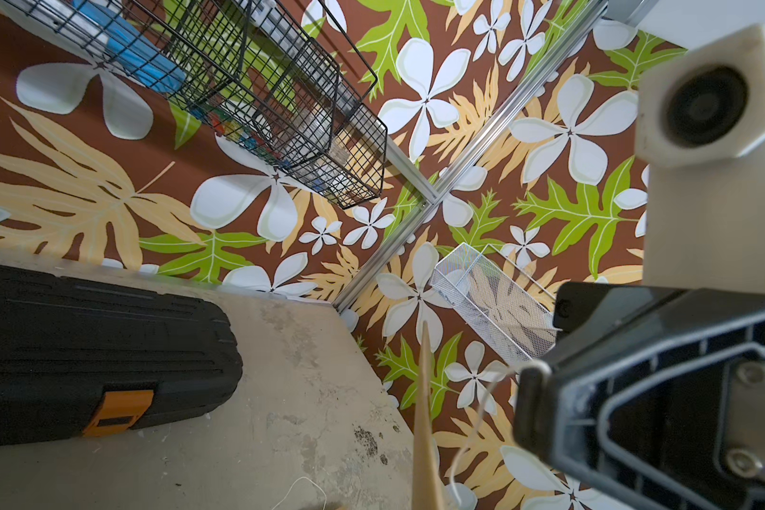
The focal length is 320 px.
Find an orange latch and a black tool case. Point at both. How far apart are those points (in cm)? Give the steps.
Orange latch: pixel (122, 407), depth: about 28.1 cm
Black tool case: pixel (68, 342), depth: about 26.7 cm
Offset in the image plane: about 6.5 cm
Depth offset = 28.1 - 26.7 = 1.4 cm
Distance = sqrt(offset in the image plane^2 + depth offset^2) = sqrt(6.5^2 + 1.4^2) = 6.6 cm
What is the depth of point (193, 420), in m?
0.363
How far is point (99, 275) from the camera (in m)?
0.410
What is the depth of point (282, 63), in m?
0.400
